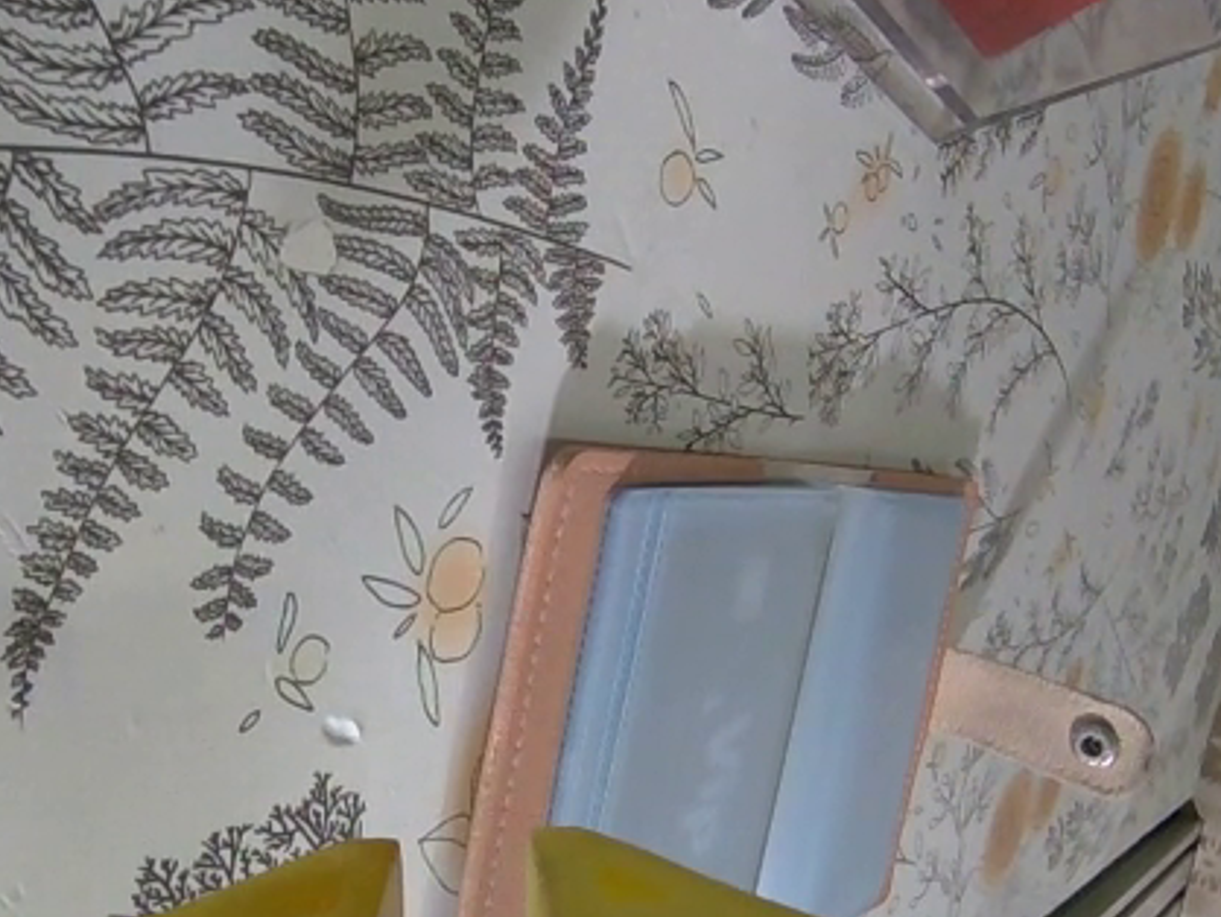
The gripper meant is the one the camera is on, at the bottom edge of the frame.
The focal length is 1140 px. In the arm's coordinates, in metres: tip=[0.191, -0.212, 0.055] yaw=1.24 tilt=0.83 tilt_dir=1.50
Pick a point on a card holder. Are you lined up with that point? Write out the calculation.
Card holder: at (731, 617)
Where the gripper would land if lowered straight down: (178, 727)
Error right in the image ≈ 0.093 m
Error up in the image ≈ -0.012 m, after correcting for the viewing angle (in raw pixels, the point is above the landing spot)
Image right, in the arm's axes = (cos(yaw), sin(yaw)) = (cos(1.24), sin(1.24)) = (0.325, 0.946)
Image up, in the arm's axes = (-sin(yaw), cos(yaw)) = (-0.946, 0.325)
Move = error right · image right + error up · image up = 0.093 · (0.325, 0.946) + (-0.012) · (-0.946, 0.325) = (0.042, 0.084) m
Target = tip + move = (0.191, -0.212) + (0.042, 0.084) = (0.233, -0.128) m
Length of the move = √(0.042² + 0.084²) = 0.094 m
Lined up (within 0.02 m)? 0.094 ≥ 0.02, so no
